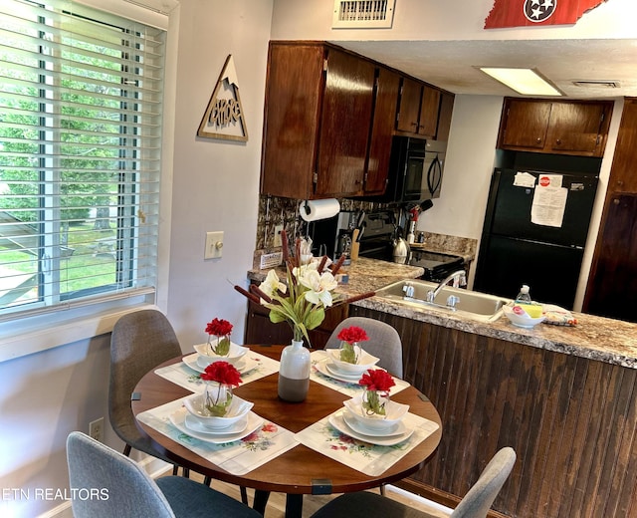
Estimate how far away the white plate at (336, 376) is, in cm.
189.8
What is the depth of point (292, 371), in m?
1.677
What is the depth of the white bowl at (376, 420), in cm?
155.1
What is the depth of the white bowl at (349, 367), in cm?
194.4
